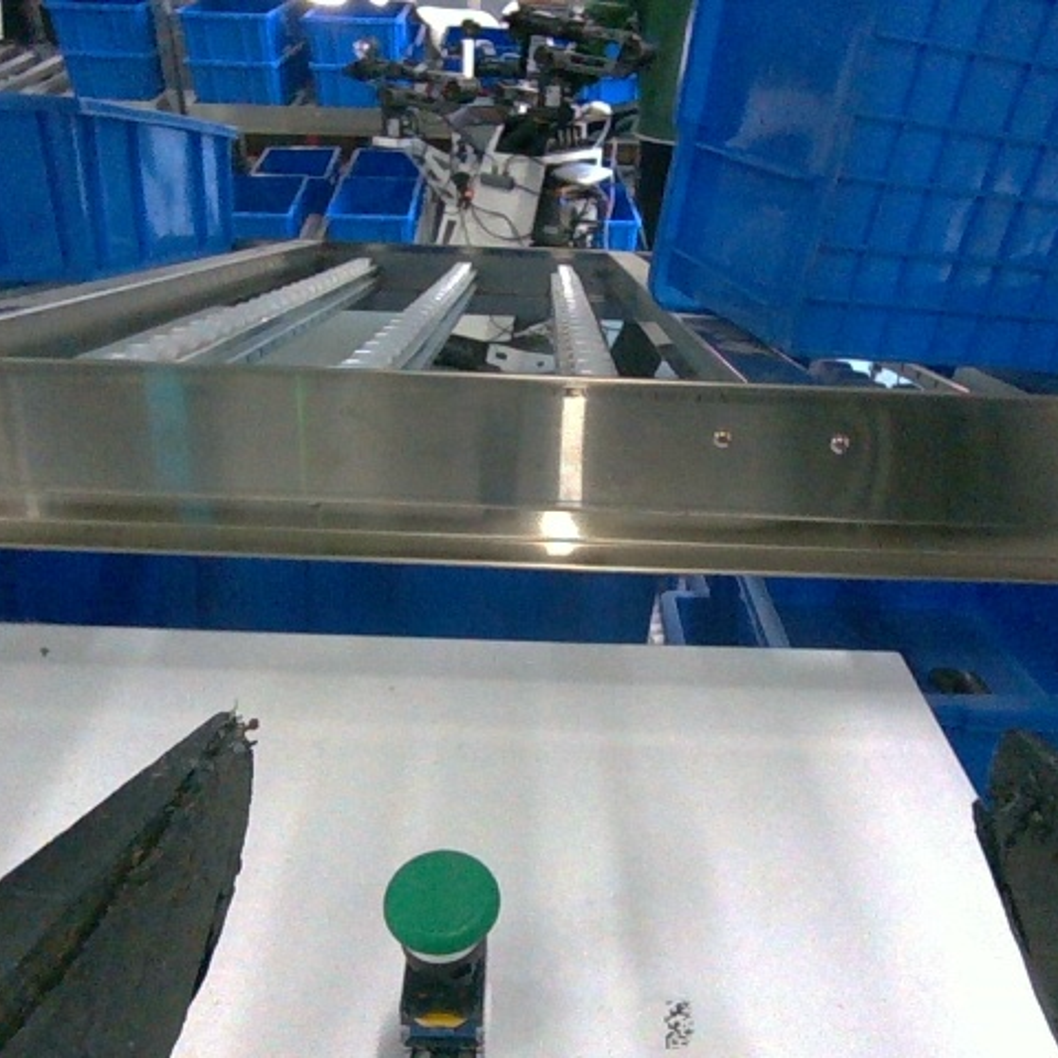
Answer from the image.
Looking at the green button and the large deep blue container near column 49, row 188, the one further back is the large deep blue container.
Side to side, the width of the green button is about 37 mm.
